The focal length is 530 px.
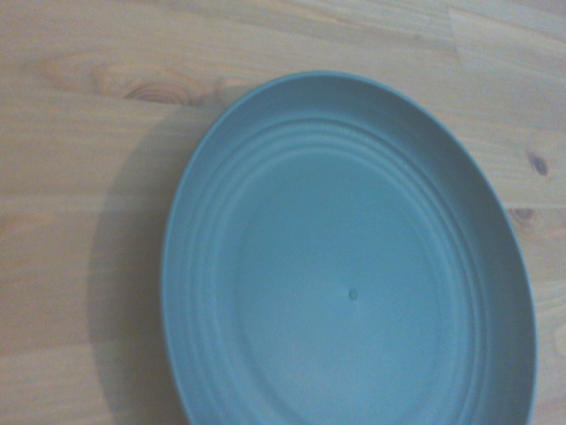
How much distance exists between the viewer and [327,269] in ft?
0.82

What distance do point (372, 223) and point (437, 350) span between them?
2.81 inches

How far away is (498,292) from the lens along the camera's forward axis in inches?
11.38

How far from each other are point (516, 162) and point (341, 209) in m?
0.16

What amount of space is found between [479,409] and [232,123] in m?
0.18

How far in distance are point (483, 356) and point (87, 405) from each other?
0.19 metres

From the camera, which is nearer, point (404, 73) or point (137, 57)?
point (137, 57)

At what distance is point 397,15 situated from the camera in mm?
339

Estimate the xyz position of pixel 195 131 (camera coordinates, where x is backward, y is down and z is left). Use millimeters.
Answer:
(-242, -39, 39)

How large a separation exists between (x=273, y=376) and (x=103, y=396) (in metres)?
0.07

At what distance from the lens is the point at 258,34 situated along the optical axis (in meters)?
0.28

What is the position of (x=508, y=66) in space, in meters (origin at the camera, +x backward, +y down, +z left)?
(-0.389, -0.109, -0.164)

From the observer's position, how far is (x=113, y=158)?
21.9 centimetres

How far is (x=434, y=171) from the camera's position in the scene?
294mm

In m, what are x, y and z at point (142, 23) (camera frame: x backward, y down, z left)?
(-0.243, -0.088, 0.062)

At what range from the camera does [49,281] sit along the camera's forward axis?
0.638 ft

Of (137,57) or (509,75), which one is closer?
(137,57)

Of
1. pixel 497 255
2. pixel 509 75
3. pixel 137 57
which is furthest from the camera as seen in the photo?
pixel 509 75

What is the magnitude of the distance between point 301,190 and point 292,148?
0.02 metres

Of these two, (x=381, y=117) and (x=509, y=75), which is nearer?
(x=381, y=117)

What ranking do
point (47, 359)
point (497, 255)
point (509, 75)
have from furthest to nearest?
1. point (509, 75)
2. point (497, 255)
3. point (47, 359)

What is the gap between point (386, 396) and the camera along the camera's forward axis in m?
0.25

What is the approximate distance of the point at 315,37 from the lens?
0.30 m
